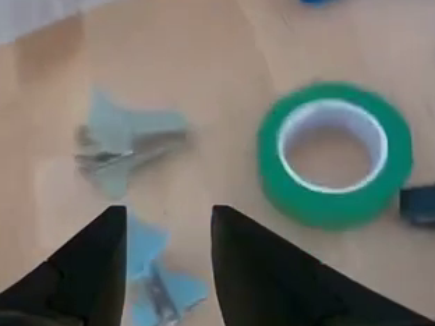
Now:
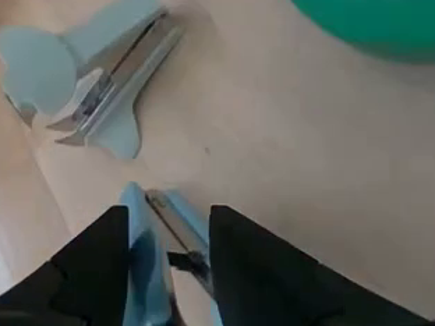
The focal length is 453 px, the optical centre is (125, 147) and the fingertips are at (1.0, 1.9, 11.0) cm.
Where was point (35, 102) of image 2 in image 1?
[104, 142]
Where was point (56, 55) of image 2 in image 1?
[123, 122]
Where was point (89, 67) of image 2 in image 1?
[134, 138]
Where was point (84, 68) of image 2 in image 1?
[133, 138]
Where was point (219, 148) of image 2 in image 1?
[175, 216]
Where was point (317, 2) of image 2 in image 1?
[268, 171]
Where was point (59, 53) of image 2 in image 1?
[124, 122]
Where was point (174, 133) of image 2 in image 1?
[148, 196]
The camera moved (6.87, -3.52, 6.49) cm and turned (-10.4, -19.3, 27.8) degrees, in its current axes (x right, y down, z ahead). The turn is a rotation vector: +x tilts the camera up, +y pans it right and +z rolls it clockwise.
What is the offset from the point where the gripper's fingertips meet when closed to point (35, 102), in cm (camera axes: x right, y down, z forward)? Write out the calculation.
Same point in image 1: (104, 142)
Lens distortion: small
Corrected for the turn = (104, 142) rotated by (10.4, 19.3, -27.8) degrees = (235, 32)
Shift in x = 235 − 35 = 200 px
Pixels from centre = 235 − 125 = 110 px
Depth = (focal length × move right − pixels from centre × move ahead) ÷ shift = (453 × 6.87 − 110 × 6.49) ÷ 200 = (3112.11 − 713.9) ÷ 200 = 2398.21 ÷ 200 = 12.0 cm
Right of the camera = (x − centre x) × depth ÷ focal length = (35 − 125) × 12.0 ÷ 453 = -2.4 cm
Down from the camera = (y − centre y) × depth ÷ focal length = (102 − 147) × 12.0 ÷ 453 = -1.2 cm
From the fingertips = (right, down, depth) − fingertips = (-2.4, -1.2, 12.0) − (1.0, 1.9, 11.0) = (-3.4, -3.1, 1.0) cm
Between the fingers? no
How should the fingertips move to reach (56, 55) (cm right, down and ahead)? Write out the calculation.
Same point in image 1: (123, 122)
Lens distortion: small
Corrected for the turn = (123, 122) rotated by (10.4, 19.3, -27.8) degrees = (244, 2)
Shift in x = 244 − 56 = 188 px
Pixels from centre = 244 − 125 = 119 px
Depth = (focal length × move right − pixels from centre × move ahead) ÷ shift = (453 × 6.87 − 119 × 6.49) ÷ 188 = (3112.11 − 772.31) ÷ 188 = 2339.8 ÷ 188 = 12.4 cm
Right of the camera = (x − centre x) × depth ÷ focal length = (56 − 125) × 12.4 ÷ 453 = -1.9 cm
Down from the camera = (y − centre y) × depth ÷ focal length = (55 − 147) × 12.4 ÷ 453 = -2.5 cm
From the fingertips = (right, down, depth) − fingertips = (-1.9, -2.5, 12.4) − (1.0, 1.9, 11.0) = (-2.9, -4.4, 1.4) cm
Between the fingers? no
